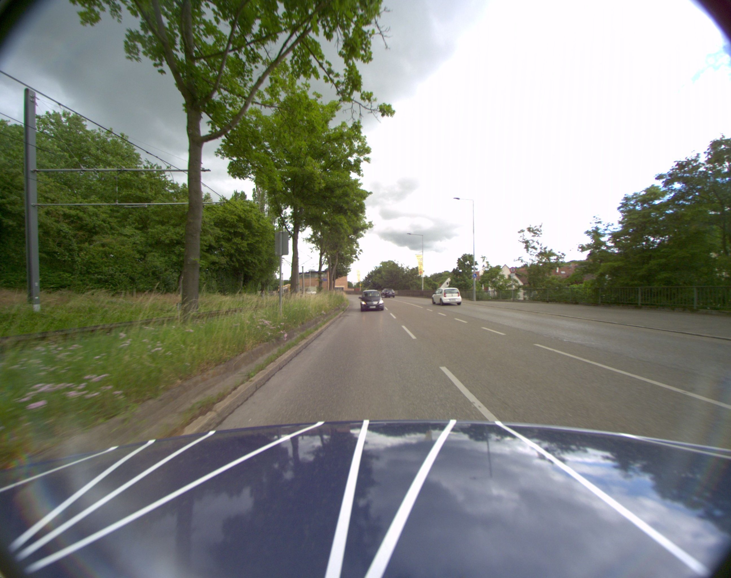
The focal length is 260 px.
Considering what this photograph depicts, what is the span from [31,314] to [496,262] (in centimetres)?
4061

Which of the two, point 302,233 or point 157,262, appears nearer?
point 302,233

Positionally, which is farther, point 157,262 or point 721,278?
point 157,262

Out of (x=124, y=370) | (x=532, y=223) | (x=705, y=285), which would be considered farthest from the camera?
(x=532, y=223)

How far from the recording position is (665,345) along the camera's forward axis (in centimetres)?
656

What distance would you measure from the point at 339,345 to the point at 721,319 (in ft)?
48.5

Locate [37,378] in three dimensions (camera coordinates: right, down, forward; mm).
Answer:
(-3716, 974, 2892)

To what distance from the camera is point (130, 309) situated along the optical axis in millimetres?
15885

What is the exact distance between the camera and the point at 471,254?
4322 cm

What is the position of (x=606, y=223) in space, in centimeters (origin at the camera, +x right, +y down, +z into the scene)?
(1763, -505, 1890)

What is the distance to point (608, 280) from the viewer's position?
16.0 meters

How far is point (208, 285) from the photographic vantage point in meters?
29.2

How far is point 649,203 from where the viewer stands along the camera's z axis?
47.9 ft

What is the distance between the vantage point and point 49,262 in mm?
15739

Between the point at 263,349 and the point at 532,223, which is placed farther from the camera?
the point at 532,223

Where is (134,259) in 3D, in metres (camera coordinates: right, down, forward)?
(-17.33, -2.40, 19.15)

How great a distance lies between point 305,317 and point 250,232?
27.1 meters

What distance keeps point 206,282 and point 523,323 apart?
30.3m

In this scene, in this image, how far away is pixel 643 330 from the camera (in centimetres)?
848

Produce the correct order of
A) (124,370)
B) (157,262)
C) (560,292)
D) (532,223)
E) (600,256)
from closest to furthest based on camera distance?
(124,370) < (600,256) < (157,262) < (560,292) < (532,223)

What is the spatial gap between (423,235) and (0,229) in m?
41.6

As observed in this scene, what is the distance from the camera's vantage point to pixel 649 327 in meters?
8.87

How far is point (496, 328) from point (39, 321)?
19.7 metres
